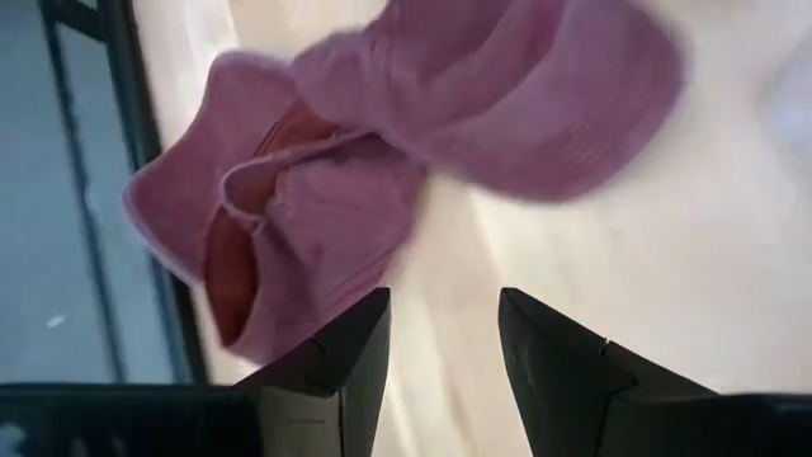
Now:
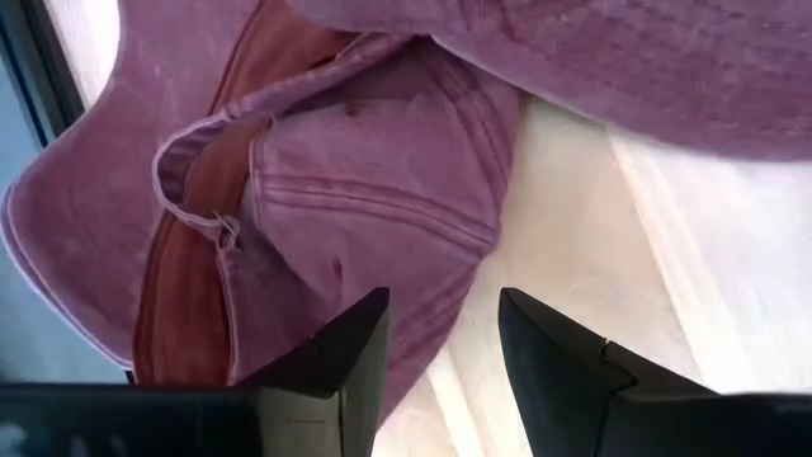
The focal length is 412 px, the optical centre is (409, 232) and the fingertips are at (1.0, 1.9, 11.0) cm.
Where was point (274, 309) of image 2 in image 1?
[284, 268]
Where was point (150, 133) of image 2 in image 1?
[211, 165]
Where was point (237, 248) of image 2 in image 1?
[266, 233]
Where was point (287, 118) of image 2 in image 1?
[306, 164]
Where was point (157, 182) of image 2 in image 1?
[223, 190]
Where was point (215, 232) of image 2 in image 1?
[251, 222]
